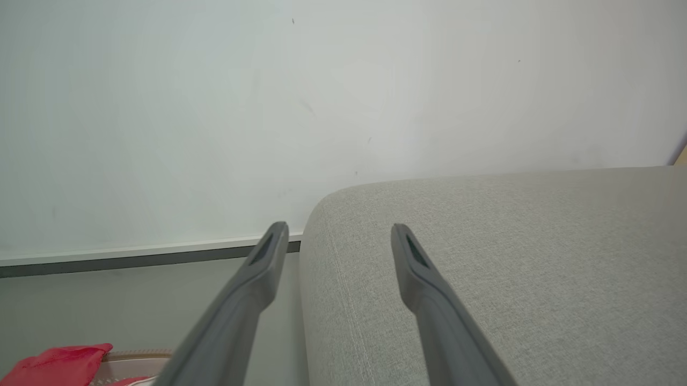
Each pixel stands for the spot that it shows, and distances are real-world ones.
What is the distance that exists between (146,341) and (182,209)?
0.31 meters

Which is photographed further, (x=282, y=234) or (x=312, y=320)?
(x=312, y=320)

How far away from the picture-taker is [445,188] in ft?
1.35

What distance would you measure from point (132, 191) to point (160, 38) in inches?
13.77

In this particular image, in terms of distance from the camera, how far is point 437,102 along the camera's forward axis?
641mm

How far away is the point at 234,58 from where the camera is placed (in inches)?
20.50

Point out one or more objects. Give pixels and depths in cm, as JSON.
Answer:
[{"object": "seat", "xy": [509, 268], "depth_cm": 25.6}, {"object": "pale wall", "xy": [321, 108], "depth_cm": 60.1}]

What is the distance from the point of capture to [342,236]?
34.6cm

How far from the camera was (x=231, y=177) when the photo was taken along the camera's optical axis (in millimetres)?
646

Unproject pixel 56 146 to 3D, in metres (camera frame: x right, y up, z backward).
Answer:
(-0.610, 0.146, -0.534)

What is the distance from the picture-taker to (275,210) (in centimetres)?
71.9

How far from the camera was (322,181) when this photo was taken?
0.70m

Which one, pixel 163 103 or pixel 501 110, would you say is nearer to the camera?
pixel 163 103

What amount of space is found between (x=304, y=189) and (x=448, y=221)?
44.4 centimetres

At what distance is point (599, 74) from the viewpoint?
2.185 feet

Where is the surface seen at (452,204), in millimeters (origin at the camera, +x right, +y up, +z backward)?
(155, 13, -362)

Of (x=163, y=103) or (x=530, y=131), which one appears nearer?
(x=163, y=103)

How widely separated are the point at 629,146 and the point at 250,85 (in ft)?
3.93
